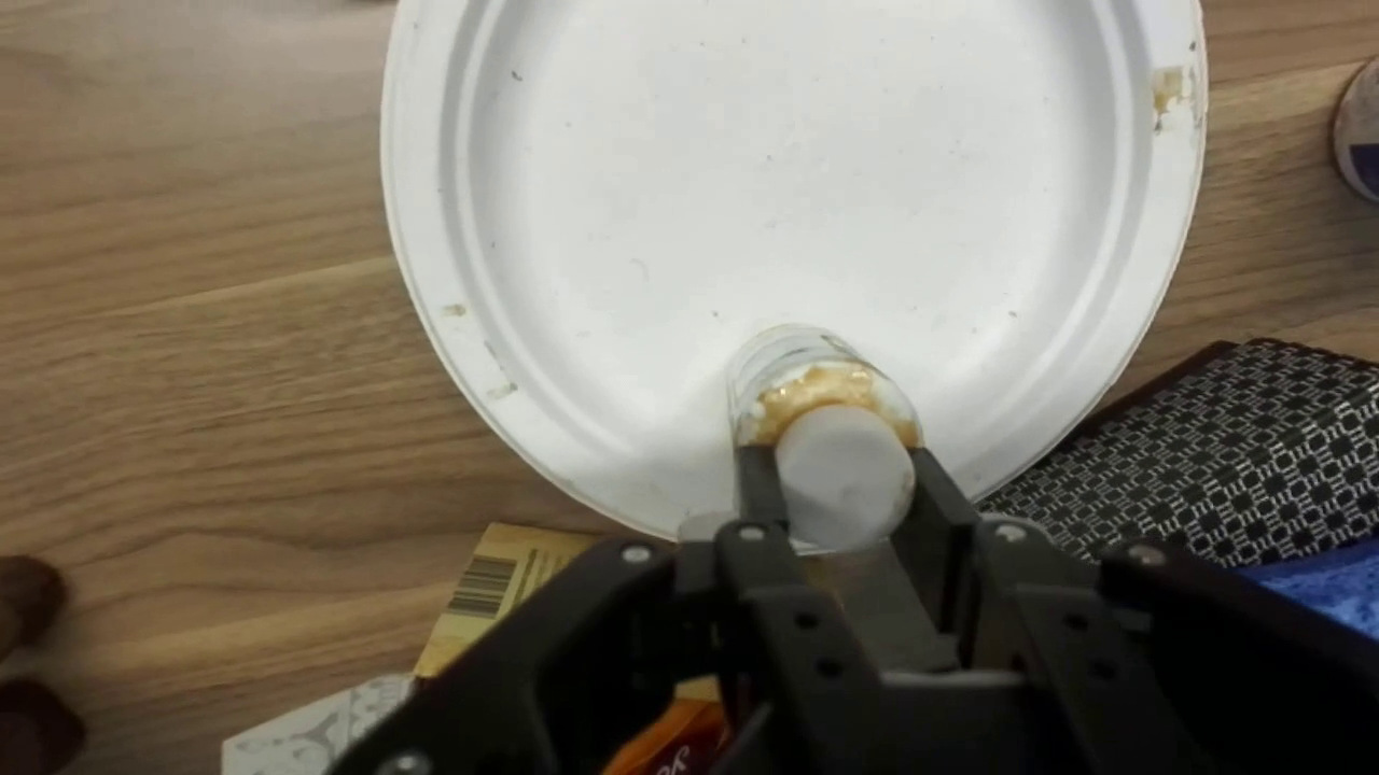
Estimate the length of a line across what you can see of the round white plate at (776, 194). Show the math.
Physical size ≈ 21.2 cm
Edges: (400, 269), (1174, 269)
Size in pixels = 1174 − 400 = 774 px
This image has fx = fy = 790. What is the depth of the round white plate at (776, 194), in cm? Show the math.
Distance from the camera = focal length × physical size ÷ size in pixels = 790 × 21.2 ÷ 774 = 21.6 cm
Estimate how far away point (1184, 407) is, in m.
0.222
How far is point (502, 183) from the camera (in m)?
0.222
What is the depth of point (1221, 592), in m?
0.111
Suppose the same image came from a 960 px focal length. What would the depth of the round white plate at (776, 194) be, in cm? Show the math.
Distance from the camera = focal length × physical size ÷ size in pixels = 960 × 21.2 ÷ 774 = 26.3 cm
